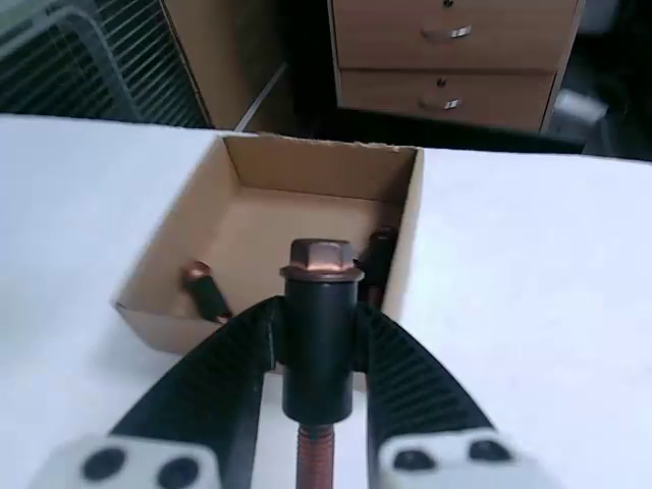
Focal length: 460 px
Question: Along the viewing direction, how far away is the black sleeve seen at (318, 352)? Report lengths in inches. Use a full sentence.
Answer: Relative to the camera, the black sleeve seen at (318, 352) sits at a depth of 4.9 in.

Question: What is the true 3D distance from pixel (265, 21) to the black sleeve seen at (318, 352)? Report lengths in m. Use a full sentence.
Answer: From pixel (265, 21) to the black sleeve seen at (318, 352) it is 1.484 m.

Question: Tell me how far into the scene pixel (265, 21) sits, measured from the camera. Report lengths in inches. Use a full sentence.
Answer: Relative to the camera, pixel (265, 21) sits at a depth of 55.5 in.

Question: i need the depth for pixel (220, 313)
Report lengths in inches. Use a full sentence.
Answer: The range from the camera to pixel (220, 313) is 11.6 in.

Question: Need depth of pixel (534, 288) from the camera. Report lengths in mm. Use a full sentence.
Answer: Looking through the camera, pixel (534, 288) is about 294 mm away.

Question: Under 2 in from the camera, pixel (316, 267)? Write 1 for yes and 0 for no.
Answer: 0

